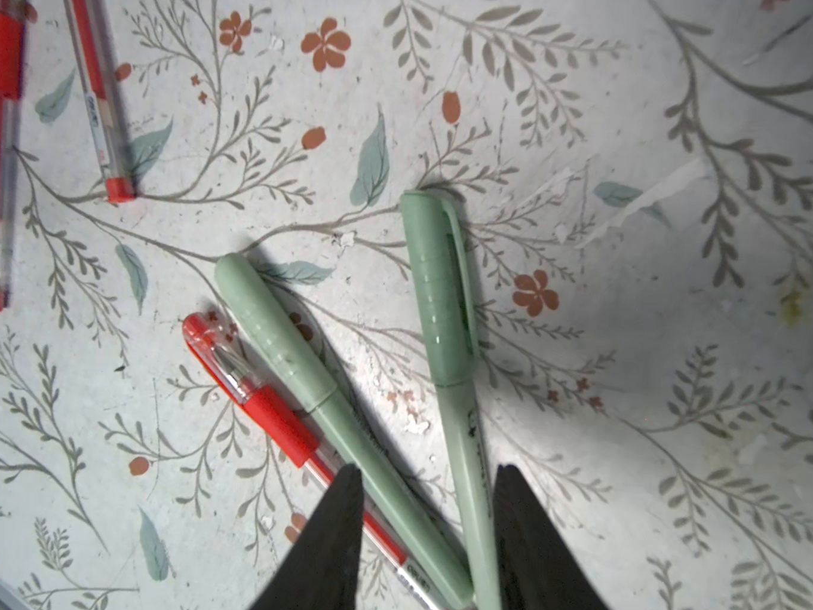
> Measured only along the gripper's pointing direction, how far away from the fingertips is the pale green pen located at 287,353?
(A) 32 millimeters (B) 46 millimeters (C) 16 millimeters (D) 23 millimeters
B
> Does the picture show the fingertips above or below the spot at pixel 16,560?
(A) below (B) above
B
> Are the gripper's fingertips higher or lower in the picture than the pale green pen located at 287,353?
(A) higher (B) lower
B
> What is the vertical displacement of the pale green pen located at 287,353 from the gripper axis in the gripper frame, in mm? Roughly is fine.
Up: 1 millimeter.
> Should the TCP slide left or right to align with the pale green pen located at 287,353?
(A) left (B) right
A
